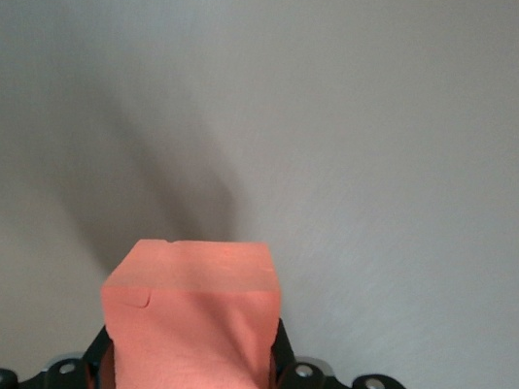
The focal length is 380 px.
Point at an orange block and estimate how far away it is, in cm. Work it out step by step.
Position in the image: (191, 307)
Opposite edges: (111, 337), (274, 337)
Size in pixels = 274 - 111 = 163 px
True size ≈ 5.7 cm
Depth = focal length · true size / size in pixels = 380 · 5.7 / 163 = 13.3 cm
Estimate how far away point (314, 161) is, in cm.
20.7
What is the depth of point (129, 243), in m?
0.214
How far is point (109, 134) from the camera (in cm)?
20.4
